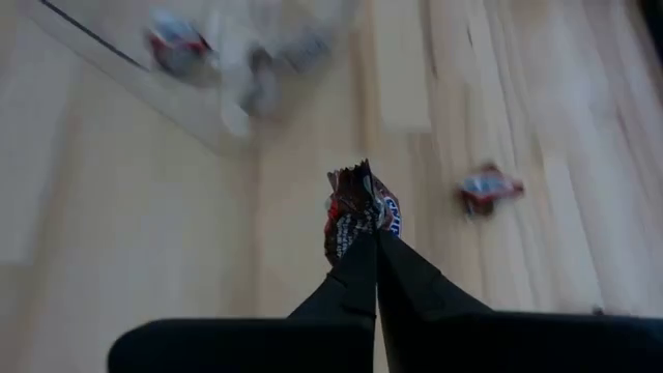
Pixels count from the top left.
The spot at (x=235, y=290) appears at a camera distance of 0.216 m.
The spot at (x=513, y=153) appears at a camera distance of 0.276 m.
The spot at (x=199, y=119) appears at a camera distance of 0.248 m.
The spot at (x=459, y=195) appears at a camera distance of 0.258 m.
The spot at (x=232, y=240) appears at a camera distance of 0.225 m.
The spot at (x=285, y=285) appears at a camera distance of 0.221 m.
